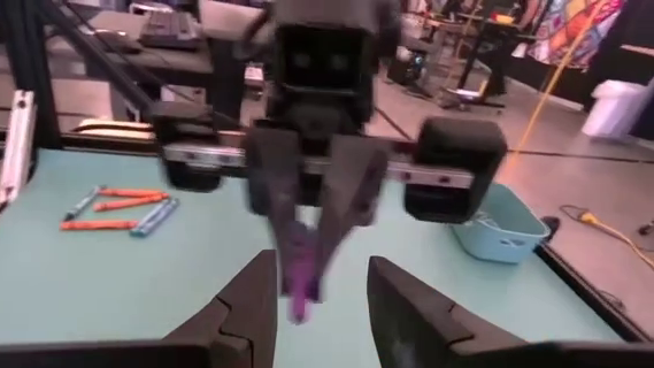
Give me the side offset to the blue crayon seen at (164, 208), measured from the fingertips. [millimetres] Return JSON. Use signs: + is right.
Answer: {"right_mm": -178}
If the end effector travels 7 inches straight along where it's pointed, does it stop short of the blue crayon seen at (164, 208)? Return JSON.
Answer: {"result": true}
